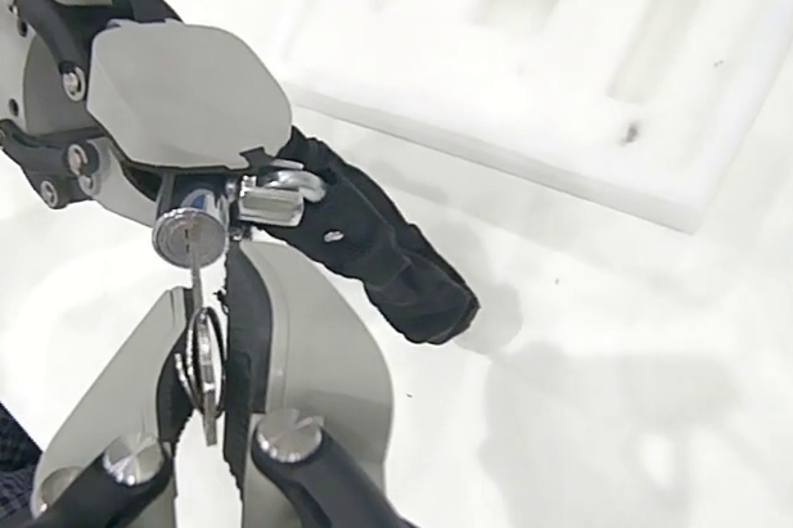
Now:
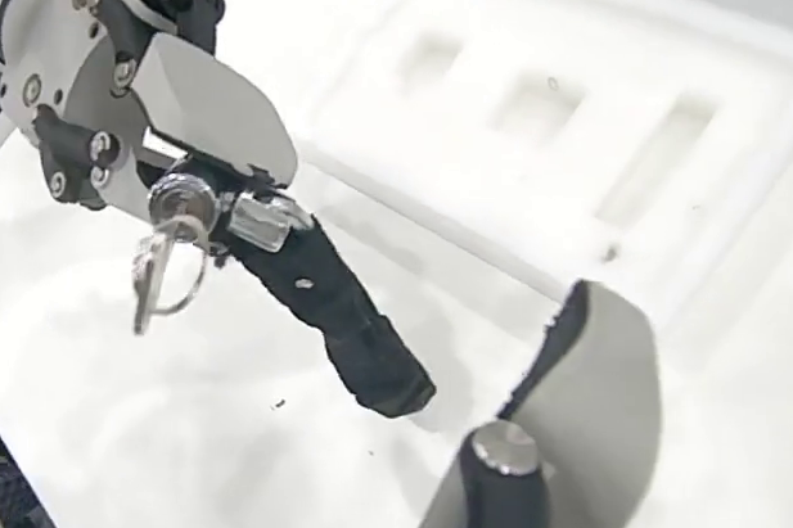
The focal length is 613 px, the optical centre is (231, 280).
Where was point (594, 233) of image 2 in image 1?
[610, 114]
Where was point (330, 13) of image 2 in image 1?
out of view
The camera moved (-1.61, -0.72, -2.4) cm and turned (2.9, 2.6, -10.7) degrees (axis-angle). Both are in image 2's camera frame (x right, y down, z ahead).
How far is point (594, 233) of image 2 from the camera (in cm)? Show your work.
Same point in image 1: (610, 114)
Lens distortion: too large to triangulate
Depth by eye ≈ 37.6 cm
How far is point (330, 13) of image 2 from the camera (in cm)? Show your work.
Same point in image 1: out of view, so can't triangulate
Depth by eye ≈ 55.9 cm
